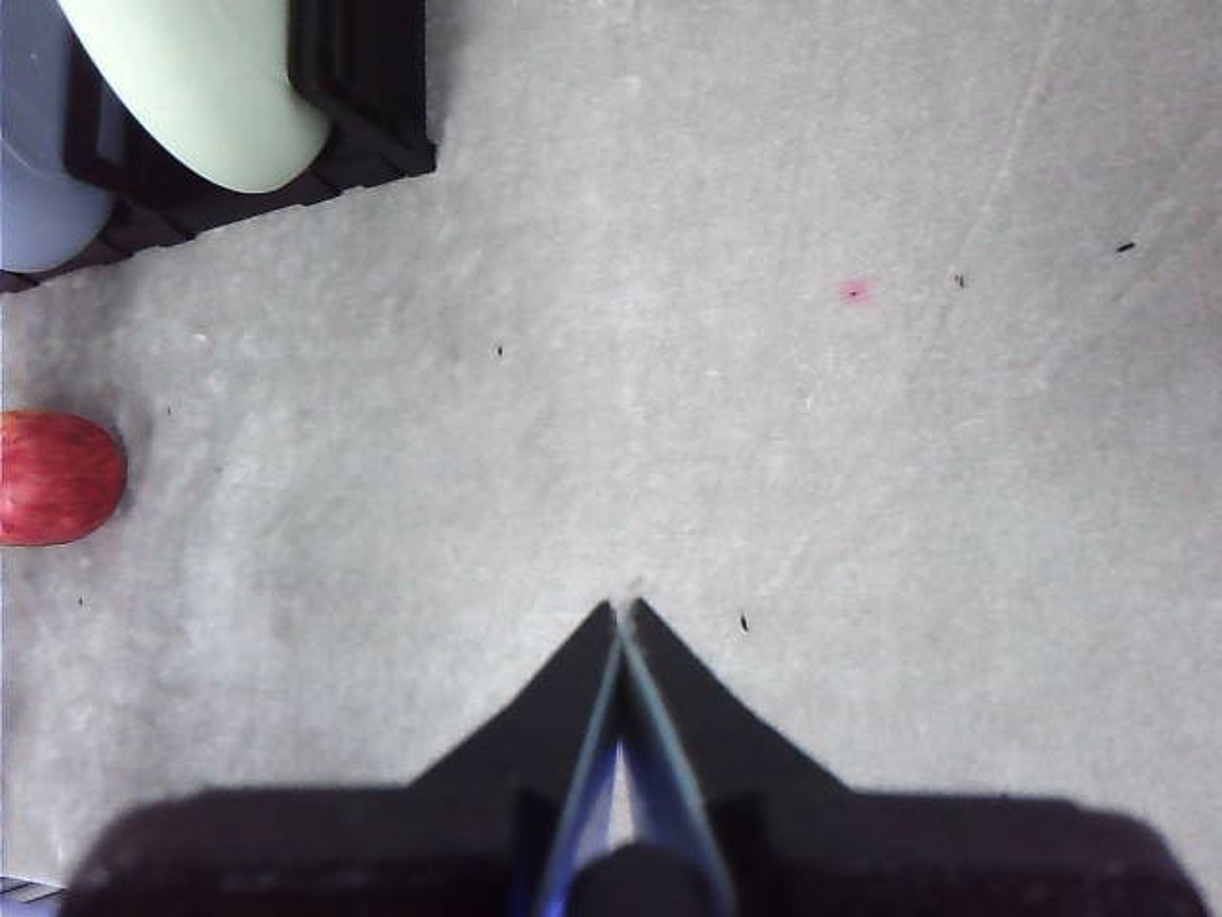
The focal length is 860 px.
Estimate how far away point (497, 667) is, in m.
0.374
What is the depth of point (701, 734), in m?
0.089
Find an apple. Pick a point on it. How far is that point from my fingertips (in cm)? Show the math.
Where the fingertips would meet: pixel (625, 622), depth ≈ 13.4 cm
Apple: pixel (56, 480), depth ≈ 44.0 cm
Forward = object depth − fingertip depth = 44.0 − 13.4 = 30.6 cm
Right of the fingertips ≈ -29.0 cm
Down from the fingertips ≈ -1.3 cm
Total distance = √(forward² + right² + down²) = √(30.6² + (-29.0)² + (-1.3)²) = 42.2 cm
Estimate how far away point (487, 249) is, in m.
0.404
